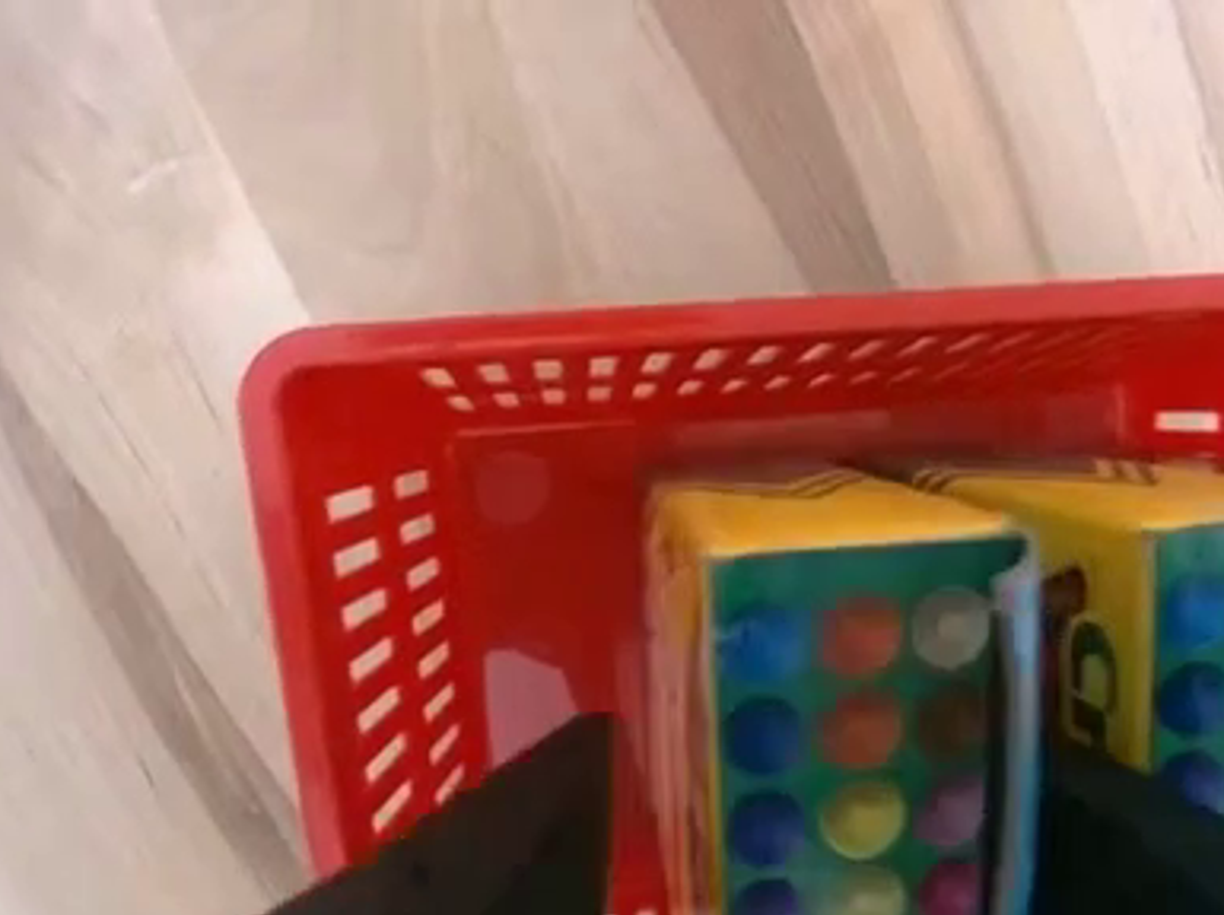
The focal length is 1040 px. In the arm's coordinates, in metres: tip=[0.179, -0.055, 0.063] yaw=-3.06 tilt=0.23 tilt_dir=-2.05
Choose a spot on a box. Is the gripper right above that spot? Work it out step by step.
Box: pixel (844, 589)
Spot straight below the gripper: (825, 754)
Gap right in the image ≈ -0.005 m
Gap up in the image ≈ 0.022 m
Image right, in the arm's axes = (cos(yaw), sin(yaw)) = (cos(-3.06), sin(-3.06)) = (-0.997, -0.082)
Image up, in the arm's axes = (-sin(yaw), cos(yaw)) = (0.082, -0.997)
Move = gap right · image right + gap up · image up = -0.005 · (-0.997, -0.082) + 0.022 · (0.082, -0.997) = (0.007, -0.022) m
Target = tip + move = (0.179, -0.055) + (0.007, -0.022) = (0.186, -0.077) m
Length of the move = √(0.007² + (-0.022)²) = 0.023 m
Lined up (within 0.02 m)? 0.023 ≥ 0.02, so no
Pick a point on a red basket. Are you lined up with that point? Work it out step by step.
Red basket: pixel (462, 433)
Spot straight below the gripper: (825, 754)
Gap right in the image ≈ -0.046 m
Gap up in the image ≈ 0.032 m
Image right, in the arm's axes = (cos(yaw), sin(yaw)) = (cos(-3.06), sin(-3.06)) = (-0.997, -0.082)
Image up, in the arm's axes = (-sin(yaw), cos(yaw)) = (0.082, -0.997)
Move = gap right · image right + gap up · image up = -0.046 · (-0.997, -0.082) + 0.032 · (0.082, -0.997) = (0.048, -0.028) m
Target = tip + move = (0.179, -0.055) + (0.048, -0.028) = (0.227, -0.083) m
Length of the move = √(0.048² + (-0.028)²) = 0.056 m
Lined up (within 0.02 m)? 0.056 ≥ 0.02, so no
